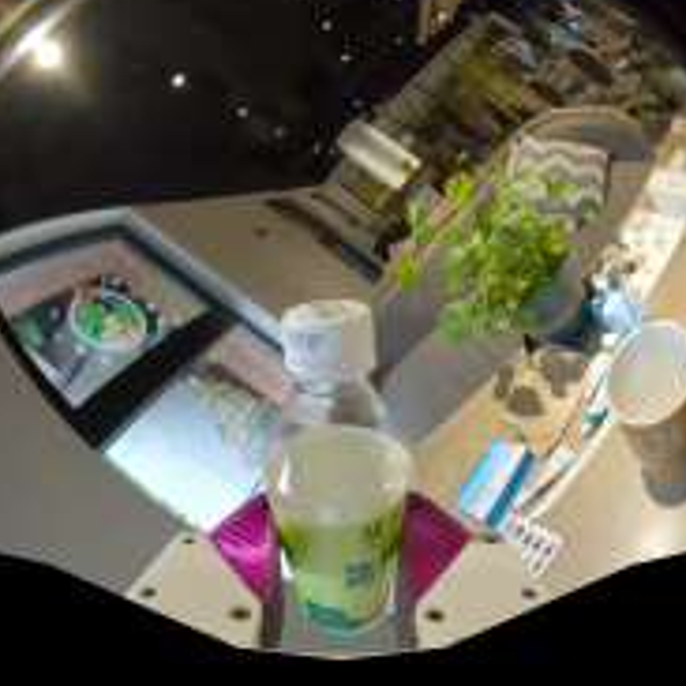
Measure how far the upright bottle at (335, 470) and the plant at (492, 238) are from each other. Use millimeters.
362 mm
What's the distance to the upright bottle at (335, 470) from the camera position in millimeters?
93 mm
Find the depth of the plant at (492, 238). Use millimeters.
355 mm
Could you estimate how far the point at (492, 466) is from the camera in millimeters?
364 mm
